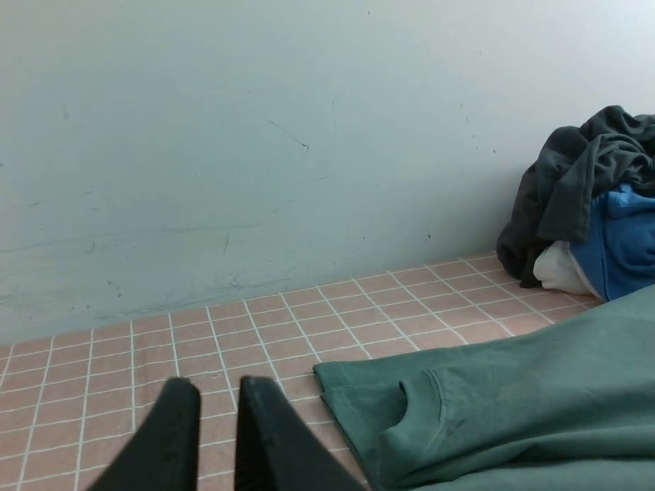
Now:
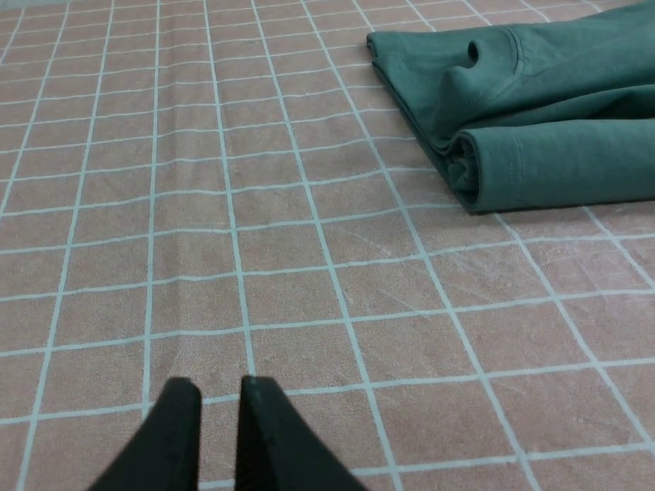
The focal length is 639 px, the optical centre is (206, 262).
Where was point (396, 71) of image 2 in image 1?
[341, 408]
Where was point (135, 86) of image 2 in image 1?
[114, 432]
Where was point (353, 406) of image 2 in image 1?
out of view
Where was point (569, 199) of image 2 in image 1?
out of view
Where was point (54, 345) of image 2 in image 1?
out of view
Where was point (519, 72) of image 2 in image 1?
[443, 419]
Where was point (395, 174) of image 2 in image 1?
out of view
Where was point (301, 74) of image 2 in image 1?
hidden
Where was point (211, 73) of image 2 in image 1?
hidden
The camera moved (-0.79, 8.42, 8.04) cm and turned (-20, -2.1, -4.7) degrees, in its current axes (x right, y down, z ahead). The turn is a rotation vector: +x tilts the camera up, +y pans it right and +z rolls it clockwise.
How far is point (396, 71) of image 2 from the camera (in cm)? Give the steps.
Same point in image 1: (341, 408)
Lens distortion: small
Without the rotation = (341, 408) rotated by (20, 2.1, 4.7) degrees = (360, 194)
Disparity in y = 194 − 71 = 123 px
Pixels from centre = 194 − 262 = -68 px
Depth = (focal length × move down − pixels from centre × move ahead) ÷ disparity = (639 × 8.42 − (-68) × 8.04) ÷ 123 = (5380.38 − (-546.72)) ÷ 123 = 5927.1 ÷ 123 = 48.2 cm
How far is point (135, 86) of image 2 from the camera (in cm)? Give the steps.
Same point in image 1: (114, 432)
Lens distortion: small
Without the rotation = (114, 432) rotated by (20, 2.1, 4.7) degrees = (136, 198)
Disparity in y = 198 − 86 = 112 px
Pixels from centre = 198 − 262 = -64 px
Depth = (focal length × move down − pixels from centre × move ahead) ÷ disparity = (639 × 8.42 − (-64) × 8.04) ÷ 112 = (5380.38 − (-514.56)) ÷ 112 = 5894.94 ÷ 112 = 52.6 cm
